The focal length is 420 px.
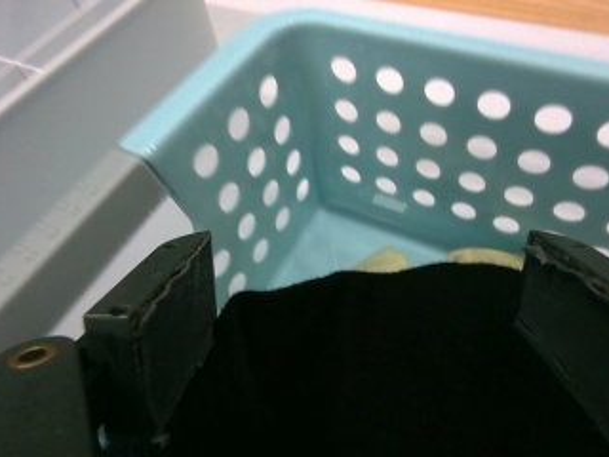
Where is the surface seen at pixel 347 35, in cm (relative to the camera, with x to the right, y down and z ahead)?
(1.2, -5.4, 11.5)

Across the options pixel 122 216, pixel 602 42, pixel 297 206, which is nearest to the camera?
pixel 122 216

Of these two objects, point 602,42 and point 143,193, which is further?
point 602,42

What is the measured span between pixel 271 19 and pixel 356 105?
36 mm

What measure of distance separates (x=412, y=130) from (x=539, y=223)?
51 millimetres

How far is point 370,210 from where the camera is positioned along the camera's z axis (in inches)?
6.68

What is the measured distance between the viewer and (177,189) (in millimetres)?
109

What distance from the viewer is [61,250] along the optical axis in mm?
88

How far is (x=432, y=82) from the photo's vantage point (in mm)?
112

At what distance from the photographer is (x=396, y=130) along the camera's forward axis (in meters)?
0.131

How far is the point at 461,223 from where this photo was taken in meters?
0.148

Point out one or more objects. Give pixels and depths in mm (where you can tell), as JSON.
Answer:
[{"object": "black cloth", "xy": [377, 379]}, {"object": "basket wall", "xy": [463, 122], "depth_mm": 116}]

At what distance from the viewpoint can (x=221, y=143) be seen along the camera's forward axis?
0.381 ft

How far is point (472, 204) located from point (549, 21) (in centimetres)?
20.0

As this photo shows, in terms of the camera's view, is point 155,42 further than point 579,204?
Yes

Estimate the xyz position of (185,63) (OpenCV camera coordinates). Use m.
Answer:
(-0.051, -0.072, 0.183)

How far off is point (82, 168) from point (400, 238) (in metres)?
0.123

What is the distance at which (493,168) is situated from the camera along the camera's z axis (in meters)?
0.122
